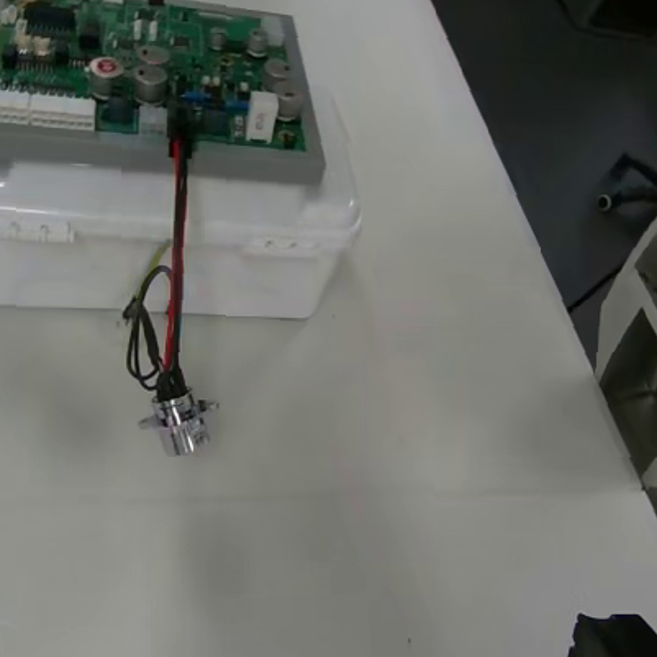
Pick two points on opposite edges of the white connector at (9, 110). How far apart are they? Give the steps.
True span ≈ 1.6 cm
Edges: (9, 90), (9, 122)
Span in the image = 122 - 90 = 32 px
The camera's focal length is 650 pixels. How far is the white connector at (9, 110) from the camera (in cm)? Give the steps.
Distance from the camera = focal length * true span / span in the image = 650 * 1.6 / 32 = 32.5 cm
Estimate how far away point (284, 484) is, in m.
0.40
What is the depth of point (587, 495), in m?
0.45
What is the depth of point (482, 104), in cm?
203.2
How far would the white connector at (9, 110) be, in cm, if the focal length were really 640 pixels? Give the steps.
Distance from the camera = focal length * true span / span in the image = 640 * 1.6 / 32 = 32.0 cm
